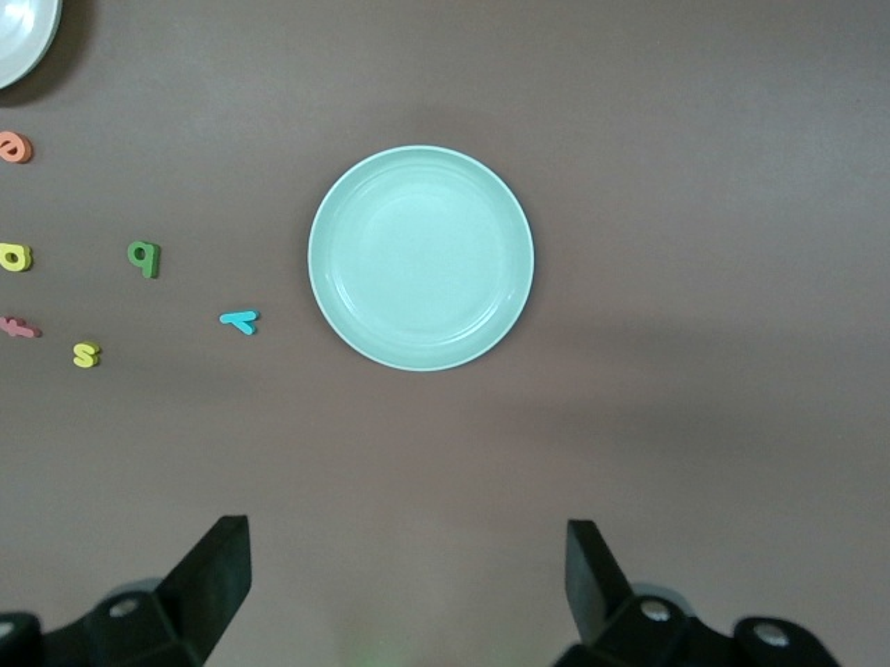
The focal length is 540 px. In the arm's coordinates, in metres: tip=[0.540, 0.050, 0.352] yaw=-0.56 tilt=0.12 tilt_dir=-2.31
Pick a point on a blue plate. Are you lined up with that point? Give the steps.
Blue plate: pixel (422, 250)
Where the gripper would land: (441, 312)
Gap right in the picture ≈ -0.017 m
Gap up in the picture ≈ 0.057 m
Picture right, in the arm's axes = (cos(yaw), sin(yaw)) = (cos(-0.56), sin(-0.56)) = (0.847, -0.531)
Picture up, in the arm's axes = (-sin(yaw), cos(yaw)) = (0.531, 0.847)
Move = gap right · picture right + gap up · picture up = -0.017 · (0.847, -0.531) + 0.057 · (0.531, 0.847) = (0.016, 0.057) m
Target = tip + move = (0.540, 0.050) + (0.016, 0.057) = (0.556, 0.107) m
Length of the move = √(0.016² + 0.057²) = 0.059 m
Lined up (within 0.02 m)? 0.059 ≥ 0.02, so no
